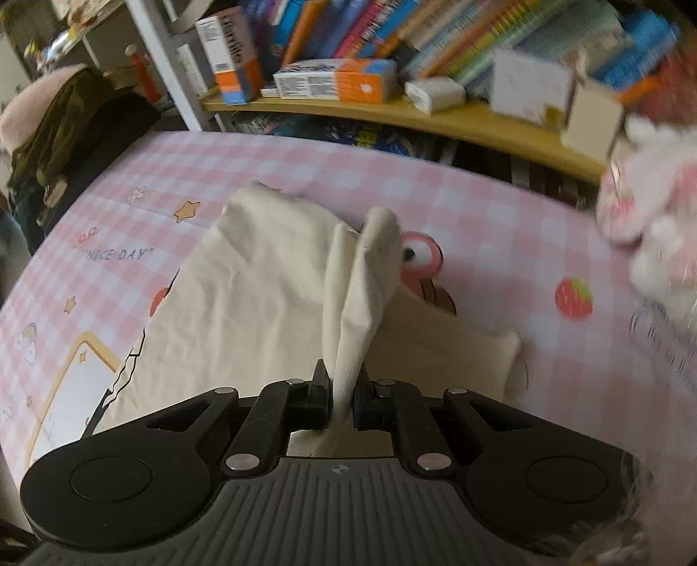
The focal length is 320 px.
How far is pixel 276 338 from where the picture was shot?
0.21 metres

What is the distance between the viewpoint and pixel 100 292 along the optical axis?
0.967ft

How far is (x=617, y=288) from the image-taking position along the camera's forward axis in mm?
193

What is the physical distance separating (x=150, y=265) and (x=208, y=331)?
0.13 metres

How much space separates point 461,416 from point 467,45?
357 mm

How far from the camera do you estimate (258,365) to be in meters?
0.21

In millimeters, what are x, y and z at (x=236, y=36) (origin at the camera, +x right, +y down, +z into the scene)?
(-134, -336, 319)

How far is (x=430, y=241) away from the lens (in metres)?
0.25

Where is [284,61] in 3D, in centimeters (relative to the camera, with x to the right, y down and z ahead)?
(-7.6, -32.8, 37.9)

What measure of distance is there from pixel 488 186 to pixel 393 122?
0.406ft

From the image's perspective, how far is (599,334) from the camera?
17.9cm

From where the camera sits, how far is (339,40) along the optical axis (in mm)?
320

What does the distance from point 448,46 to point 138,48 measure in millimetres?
548

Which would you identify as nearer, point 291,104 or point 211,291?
point 211,291

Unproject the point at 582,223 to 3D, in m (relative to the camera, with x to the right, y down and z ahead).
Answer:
(0.226, -0.061, 0.233)

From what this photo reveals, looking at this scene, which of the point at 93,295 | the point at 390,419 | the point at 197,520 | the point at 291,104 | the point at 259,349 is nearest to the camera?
the point at 197,520

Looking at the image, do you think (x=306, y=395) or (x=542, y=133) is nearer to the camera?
(x=306, y=395)

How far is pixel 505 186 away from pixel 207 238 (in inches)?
11.06

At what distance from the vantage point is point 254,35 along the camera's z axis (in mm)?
361

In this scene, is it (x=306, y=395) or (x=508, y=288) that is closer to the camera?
(x=306, y=395)

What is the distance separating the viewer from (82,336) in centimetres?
26.5

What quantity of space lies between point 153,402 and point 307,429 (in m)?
0.18

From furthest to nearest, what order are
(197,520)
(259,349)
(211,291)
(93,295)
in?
(93,295) > (211,291) > (259,349) > (197,520)
